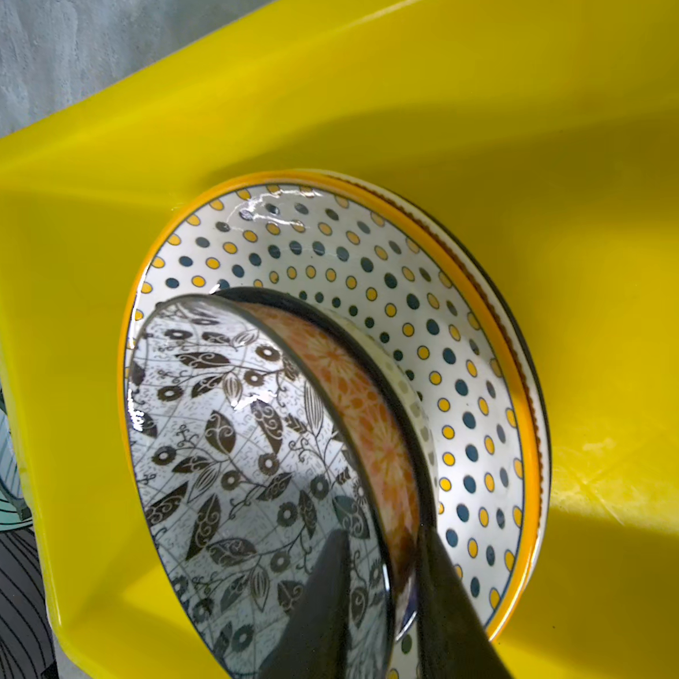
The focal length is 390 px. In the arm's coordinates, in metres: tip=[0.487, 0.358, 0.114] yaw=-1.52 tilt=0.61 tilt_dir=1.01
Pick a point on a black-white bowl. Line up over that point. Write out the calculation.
Black-white bowl: at (241, 454)
Where the gripper would land: (459, 444)
Gap right in the picture: about -0.074 m
Gap up in the picture: about -0.004 m
Picture right, in the arm's axes = (cos(yaw), sin(yaw)) = (cos(-1.52), sin(-1.52)) = (0.051, -0.999)
Picture up, in the arm's axes = (-sin(yaw), cos(yaw)) = (0.999, 0.051)
Move = gap right * picture right + gap up * picture up = -0.074 * (0.051, -0.999) + (-0.004) * (0.999, 0.051) = (-0.008, 0.074) m
Goal = tip + move = (0.487, 0.358) + (-0.008, 0.074) = (0.479, 0.432) m
Length of the move = sqrt((-0.008)^2 + 0.074^2) = 0.074 m
Lined up before moving (within 0.02 m)? 0.074 >= 0.02, so no
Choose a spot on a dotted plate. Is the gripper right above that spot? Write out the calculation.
Dotted plate: at (458, 357)
Where the gripper would land: (459, 444)
Gap right in the picture: about 0.001 m
Gap up in the picture: about 0.033 m
Picture right, in the arm's axes = (cos(yaw), sin(yaw)) = (cos(-1.52), sin(-1.52)) = (0.051, -0.999)
Picture up, in the arm's axes = (-sin(yaw), cos(yaw)) = (0.999, 0.051)
Move = gap right * picture right + gap up * picture up = 0.001 * (0.051, -0.999) + 0.033 * (0.999, 0.051) = (0.033, 0.001) m
Goal = tip + move = (0.487, 0.358) + (0.033, 0.001) = (0.520, 0.359) m
Length of the move = sqrt(0.033^2 + 0.001^2) = 0.033 m
Lined up (within 0.02 m)? 0.033 >= 0.02, so no
